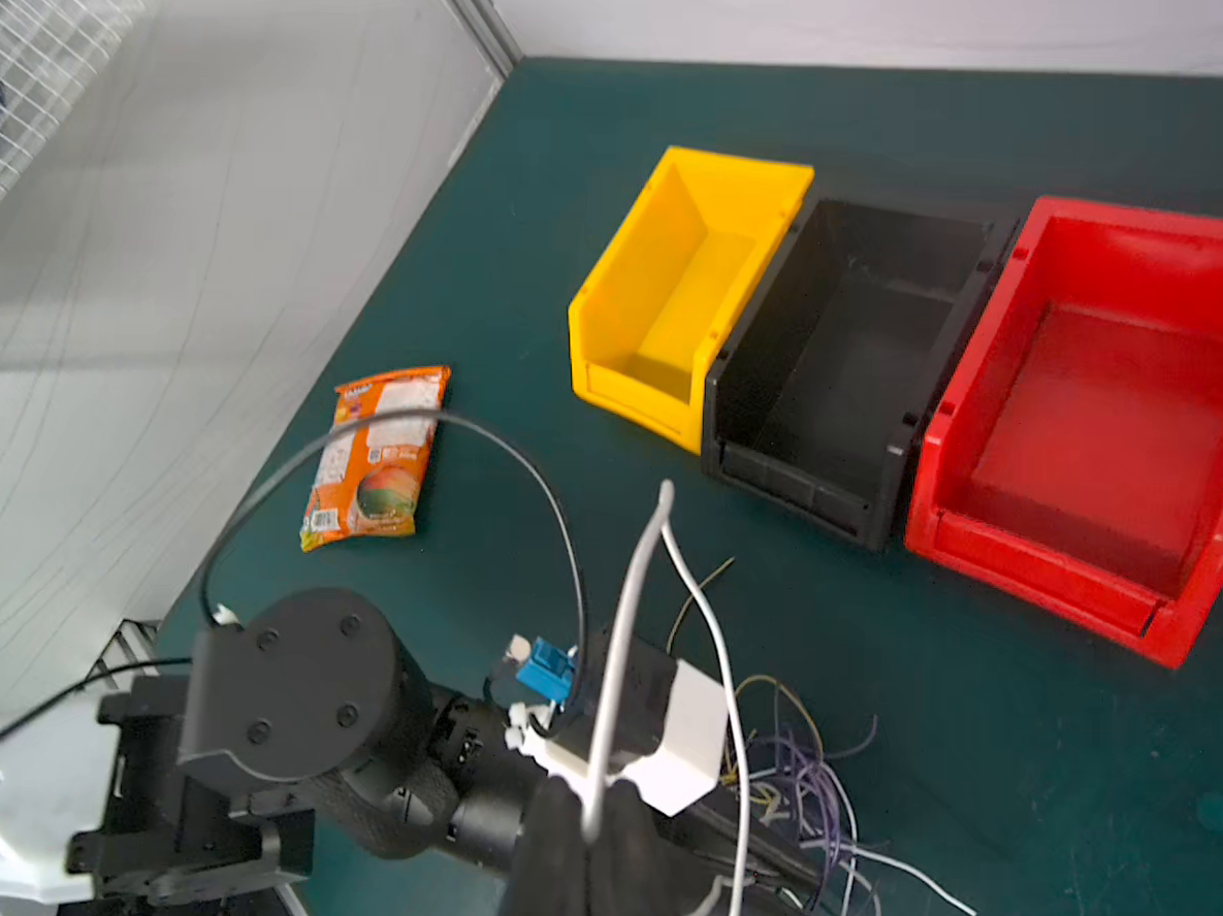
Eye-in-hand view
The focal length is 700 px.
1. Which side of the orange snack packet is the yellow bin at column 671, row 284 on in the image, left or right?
right
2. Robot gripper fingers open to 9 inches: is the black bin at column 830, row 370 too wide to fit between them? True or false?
False.
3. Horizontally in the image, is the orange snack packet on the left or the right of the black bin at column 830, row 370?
left
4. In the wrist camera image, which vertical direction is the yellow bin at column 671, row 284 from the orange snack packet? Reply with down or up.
up
